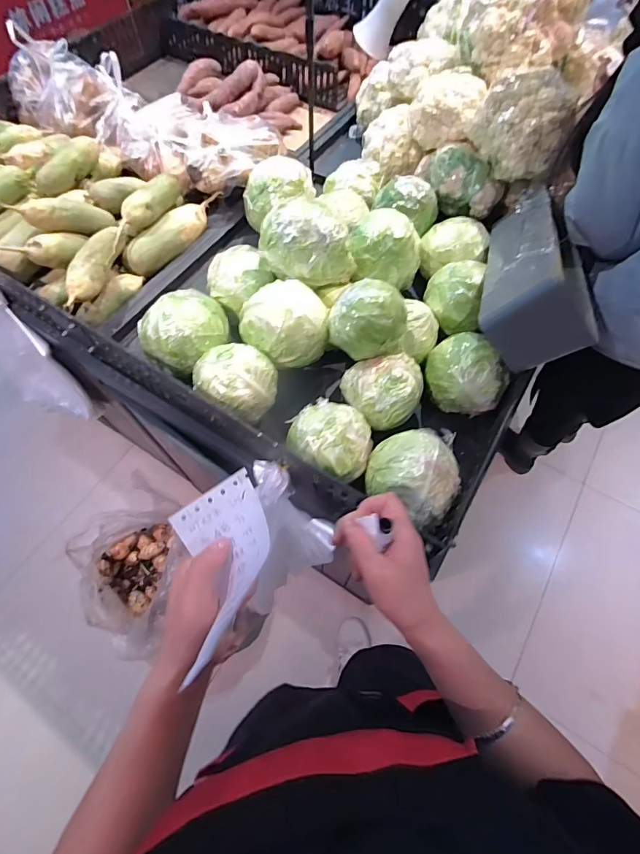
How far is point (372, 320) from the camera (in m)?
0.64
